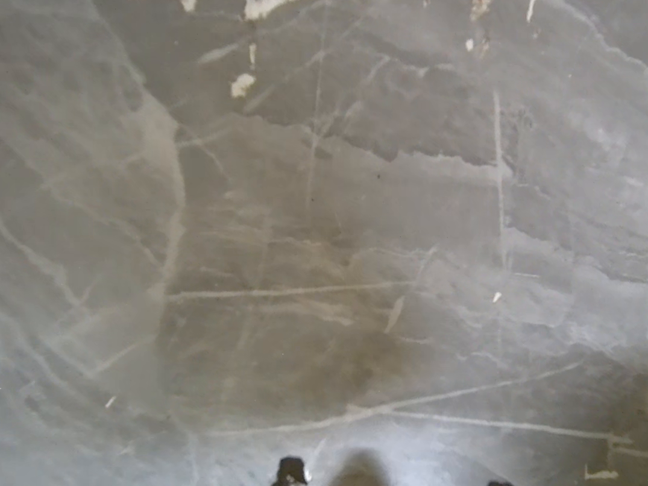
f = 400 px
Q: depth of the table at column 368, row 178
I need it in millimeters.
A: It's 120 mm away.
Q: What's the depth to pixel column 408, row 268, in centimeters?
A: It's roughly 12.0 cm from the lens.
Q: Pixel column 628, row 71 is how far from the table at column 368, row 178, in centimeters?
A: They're about 9.0 cm apart.
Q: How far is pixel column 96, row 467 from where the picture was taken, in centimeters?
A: I'd say 11.9 cm.
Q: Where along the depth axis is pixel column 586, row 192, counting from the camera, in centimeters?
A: About 12.0 cm.
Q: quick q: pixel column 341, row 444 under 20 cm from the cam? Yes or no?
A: Yes
